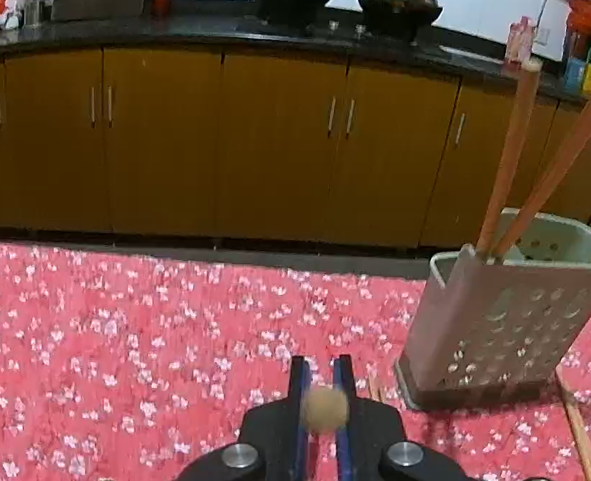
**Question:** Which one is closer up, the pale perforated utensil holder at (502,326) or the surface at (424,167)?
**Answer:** The pale perforated utensil holder at (502,326), I think.

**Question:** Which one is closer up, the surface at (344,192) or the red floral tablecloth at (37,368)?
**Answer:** The red floral tablecloth at (37,368), I think.

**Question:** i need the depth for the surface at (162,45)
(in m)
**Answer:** Roughly 1.191 meters.

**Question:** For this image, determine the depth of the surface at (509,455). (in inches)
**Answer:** I'd estimate 10.7 inches.

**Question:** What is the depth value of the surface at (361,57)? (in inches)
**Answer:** Looks like 49.6 inches.

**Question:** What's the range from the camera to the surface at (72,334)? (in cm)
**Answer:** 32.8 centimeters.

